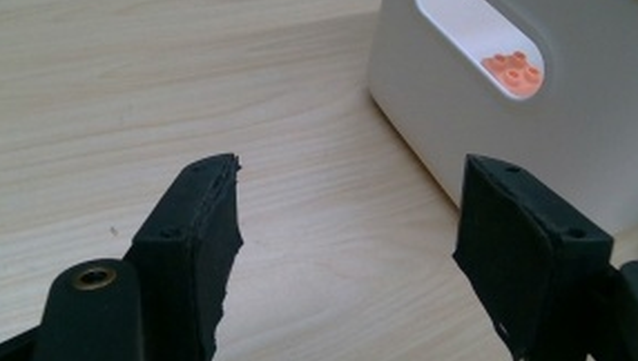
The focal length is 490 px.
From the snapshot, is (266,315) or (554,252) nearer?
(554,252)

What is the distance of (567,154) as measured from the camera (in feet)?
0.620

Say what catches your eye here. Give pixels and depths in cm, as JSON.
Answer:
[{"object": "tabletop", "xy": [114, 70], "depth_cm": 30.4}]

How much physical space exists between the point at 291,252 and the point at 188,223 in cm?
16.8

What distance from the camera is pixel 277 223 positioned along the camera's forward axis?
0.820ft

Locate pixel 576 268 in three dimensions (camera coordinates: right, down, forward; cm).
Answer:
(3.9, 1.3, 7.3)

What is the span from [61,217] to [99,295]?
195 millimetres

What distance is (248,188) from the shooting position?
26.2cm

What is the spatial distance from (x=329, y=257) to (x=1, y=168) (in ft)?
0.576

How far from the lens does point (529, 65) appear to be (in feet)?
1.075

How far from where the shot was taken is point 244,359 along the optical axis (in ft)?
0.673

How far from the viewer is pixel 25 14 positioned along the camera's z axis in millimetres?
327

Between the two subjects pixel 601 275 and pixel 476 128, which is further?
pixel 476 128

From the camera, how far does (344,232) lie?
0.252m

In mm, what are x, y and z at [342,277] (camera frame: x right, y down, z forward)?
(11, 47, 236)

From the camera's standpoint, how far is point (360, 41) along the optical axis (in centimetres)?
35.9

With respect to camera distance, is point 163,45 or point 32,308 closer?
point 32,308

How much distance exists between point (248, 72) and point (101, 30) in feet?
0.354
